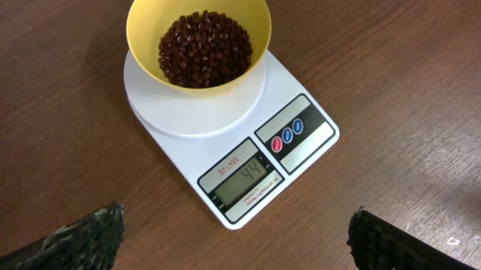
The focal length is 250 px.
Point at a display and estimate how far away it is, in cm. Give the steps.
Pixel: (244, 178)
Edge pixels: (220, 199), (261, 164)
Apparent span = √((261 - 220)² + (199 - 164)²) = 54 px
Real span ≈ 5.1 cm
Depth = focal length × real span / apparent span = 250 × 5.1 / 54 = 23.6 cm
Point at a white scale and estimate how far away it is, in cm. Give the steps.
Pixel: (241, 139)
Edge pixels: (167, 154), (277, 61)
Apparent span = √((277 - 167)² + (154 - 61)²) = 144 px
Real span ≈ 15.1 cm
Depth = focal length × real span / apparent span = 250 × 15.1 / 144 = 26.2 cm
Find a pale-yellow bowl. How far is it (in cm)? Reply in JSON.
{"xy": [152, 13], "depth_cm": 22.0}
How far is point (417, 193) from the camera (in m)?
0.26
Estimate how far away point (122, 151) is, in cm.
26.1
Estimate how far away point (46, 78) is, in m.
0.28
